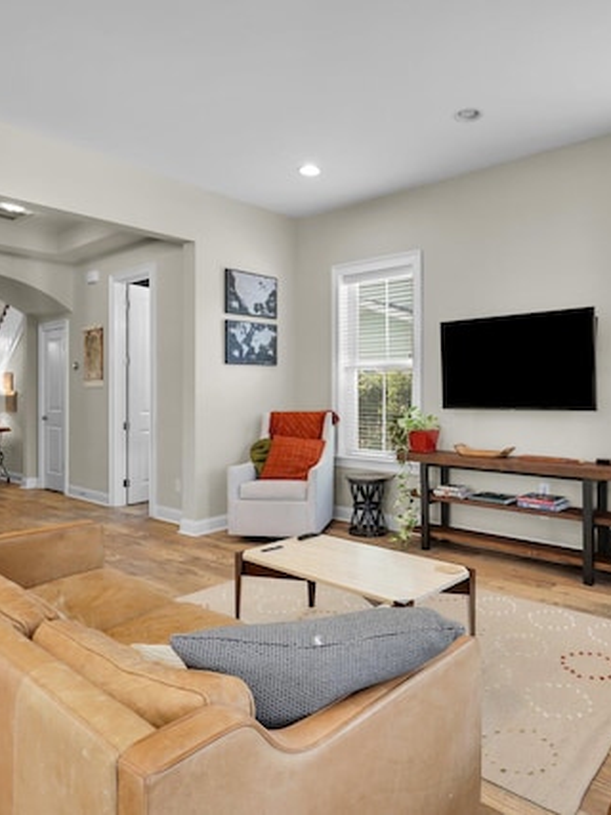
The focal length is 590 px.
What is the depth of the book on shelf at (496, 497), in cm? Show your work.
Endpoints: (471, 494), (516, 501)
Real span ≈ 31.3 cm
Span in pixels = sqrt((516 - 471)^2 + (501 - 494)^2) = 46 px
Depth = focal length * real span / span in pixels = 590 * 31.3 / 46 = 401.5 cm
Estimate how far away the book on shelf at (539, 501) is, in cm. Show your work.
Endpoints: (516, 499), (568, 504)
Real span ≈ 34.0 cm
Span in pixels = sqrt((568 - 516)^2 + (504 - 499)^2) = 52 px
Depth = focal length * real span / span in pixels = 590 * 34.0 / 52 = 385.8 cm
